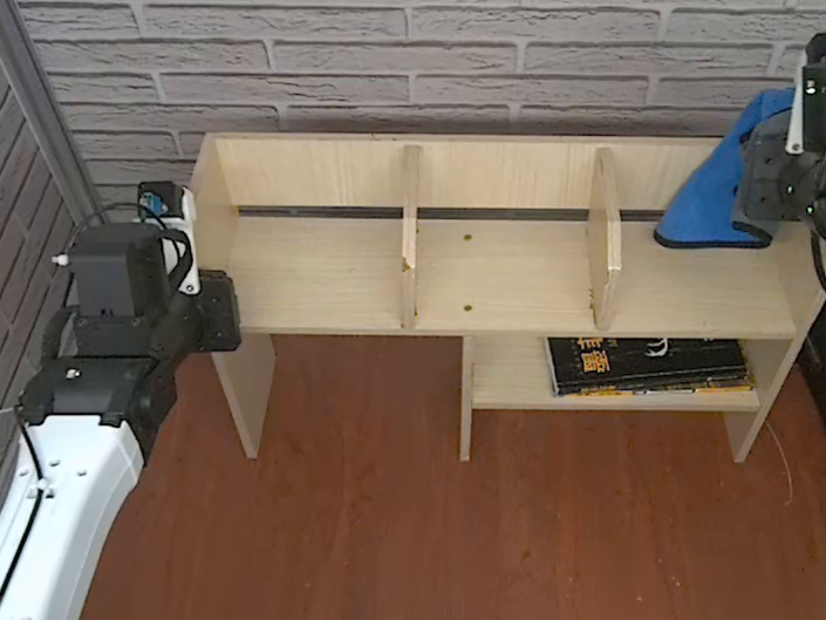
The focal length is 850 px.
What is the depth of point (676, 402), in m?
0.916
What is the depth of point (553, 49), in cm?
103.9
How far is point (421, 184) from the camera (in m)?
0.841
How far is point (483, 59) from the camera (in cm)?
105.2
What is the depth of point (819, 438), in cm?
103.4
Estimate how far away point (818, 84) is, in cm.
57.7
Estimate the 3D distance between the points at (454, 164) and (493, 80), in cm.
29.8
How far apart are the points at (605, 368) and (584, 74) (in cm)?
39.3
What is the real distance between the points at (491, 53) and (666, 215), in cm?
34.5
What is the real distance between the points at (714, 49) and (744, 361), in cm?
39.6
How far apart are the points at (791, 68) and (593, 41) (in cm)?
25.3
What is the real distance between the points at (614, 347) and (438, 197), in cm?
25.3
